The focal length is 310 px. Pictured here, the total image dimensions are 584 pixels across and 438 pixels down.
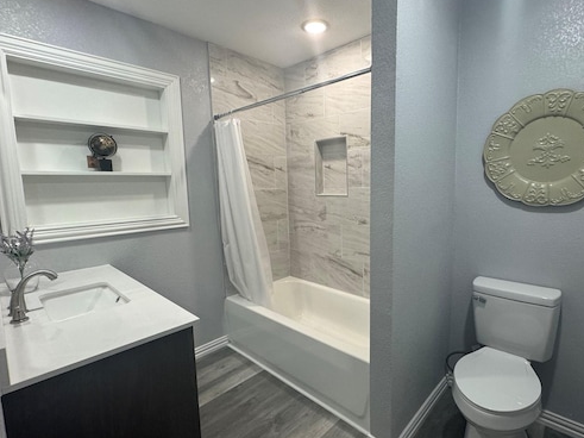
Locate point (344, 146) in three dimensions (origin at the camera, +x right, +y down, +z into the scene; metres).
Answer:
(0.44, -0.59, 2.48)

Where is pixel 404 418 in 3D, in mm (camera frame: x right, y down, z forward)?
(588, 1021, 1520)

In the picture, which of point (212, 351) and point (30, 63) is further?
point (212, 351)

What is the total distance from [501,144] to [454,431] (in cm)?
157

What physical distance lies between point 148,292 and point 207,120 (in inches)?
55.8

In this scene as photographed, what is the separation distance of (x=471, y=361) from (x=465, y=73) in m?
1.57

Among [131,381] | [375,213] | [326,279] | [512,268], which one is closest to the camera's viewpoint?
[131,381]

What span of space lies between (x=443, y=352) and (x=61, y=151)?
2642mm

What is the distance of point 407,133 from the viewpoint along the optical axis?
128cm

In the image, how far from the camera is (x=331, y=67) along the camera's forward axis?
7.99 feet

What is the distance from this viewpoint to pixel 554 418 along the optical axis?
1519 millimetres

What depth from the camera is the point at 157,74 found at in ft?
7.14

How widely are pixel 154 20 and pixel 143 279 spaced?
171cm

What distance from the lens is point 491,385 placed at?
131 centimetres

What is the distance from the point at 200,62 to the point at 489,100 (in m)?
1.97

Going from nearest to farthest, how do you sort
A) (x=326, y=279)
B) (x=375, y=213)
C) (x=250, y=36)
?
(x=375, y=213)
(x=250, y=36)
(x=326, y=279)

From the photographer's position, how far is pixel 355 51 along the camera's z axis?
2266mm

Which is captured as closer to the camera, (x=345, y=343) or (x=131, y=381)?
(x=131, y=381)

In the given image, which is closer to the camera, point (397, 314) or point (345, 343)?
point (397, 314)

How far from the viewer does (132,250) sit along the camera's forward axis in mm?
2181

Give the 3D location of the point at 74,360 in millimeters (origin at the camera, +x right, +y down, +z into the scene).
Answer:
(-625, 412, 973)

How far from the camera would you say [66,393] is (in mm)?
972

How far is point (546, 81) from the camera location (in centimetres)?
139
